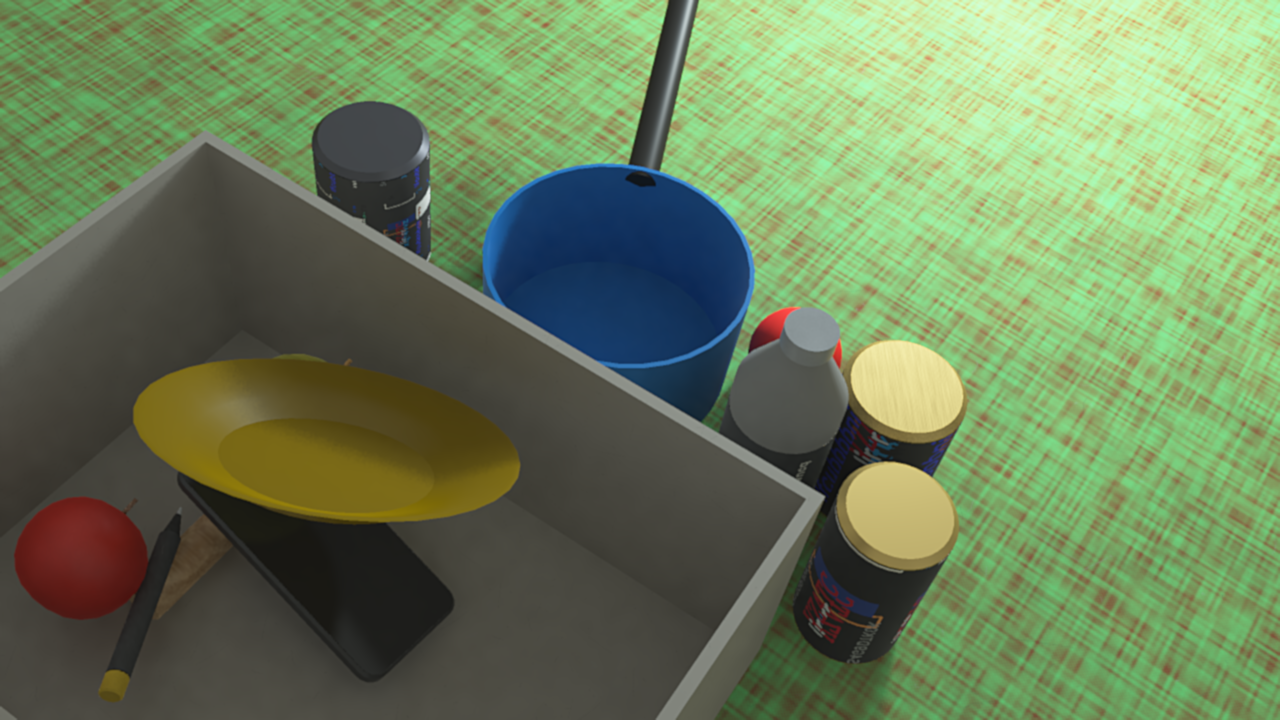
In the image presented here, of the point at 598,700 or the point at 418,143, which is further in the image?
the point at 418,143

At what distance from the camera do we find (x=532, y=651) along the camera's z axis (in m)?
0.747

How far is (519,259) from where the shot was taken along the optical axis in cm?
88.9

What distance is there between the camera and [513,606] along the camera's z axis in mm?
763

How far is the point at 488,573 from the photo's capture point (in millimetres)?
774

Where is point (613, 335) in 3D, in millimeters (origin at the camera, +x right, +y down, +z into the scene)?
(-18, -17, 895)

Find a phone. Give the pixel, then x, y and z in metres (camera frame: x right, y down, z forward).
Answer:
(336, 578), at (-0.167, 0.120, 0.723)

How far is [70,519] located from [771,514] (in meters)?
0.357

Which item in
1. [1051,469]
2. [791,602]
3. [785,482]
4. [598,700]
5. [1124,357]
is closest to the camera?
[785,482]

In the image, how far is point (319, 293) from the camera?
772mm

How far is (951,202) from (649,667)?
0.467 m

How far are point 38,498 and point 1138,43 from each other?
0.969 m

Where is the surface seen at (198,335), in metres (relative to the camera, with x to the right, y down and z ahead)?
(-0.277, -0.015, 0.822)

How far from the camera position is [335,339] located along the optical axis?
2.618 ft

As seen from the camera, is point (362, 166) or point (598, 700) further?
point (362, 166)

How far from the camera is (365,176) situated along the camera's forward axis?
2.673 ft

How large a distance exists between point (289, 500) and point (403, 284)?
165 millimetres

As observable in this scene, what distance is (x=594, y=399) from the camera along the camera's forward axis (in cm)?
68.0
